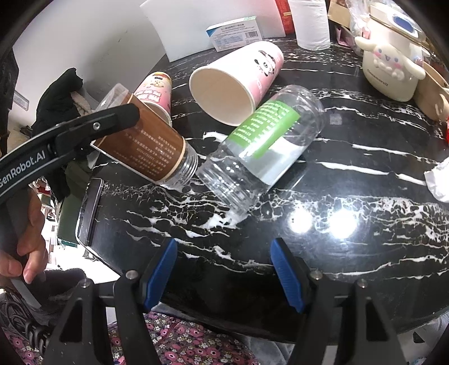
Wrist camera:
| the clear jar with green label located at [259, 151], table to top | 61 millimeters |
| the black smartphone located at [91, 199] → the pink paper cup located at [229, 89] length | 343 millimeters |
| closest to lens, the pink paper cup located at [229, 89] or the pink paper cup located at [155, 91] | the pink paper cup located at [229, 89] |
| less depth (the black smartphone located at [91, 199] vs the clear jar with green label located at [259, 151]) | the clear jar with green label |
